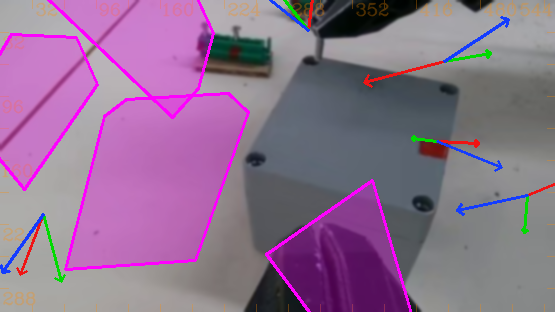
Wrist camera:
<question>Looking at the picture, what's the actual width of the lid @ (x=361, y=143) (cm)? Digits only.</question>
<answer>7.0</answer>
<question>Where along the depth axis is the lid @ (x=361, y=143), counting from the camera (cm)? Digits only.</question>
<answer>17.5</answer>
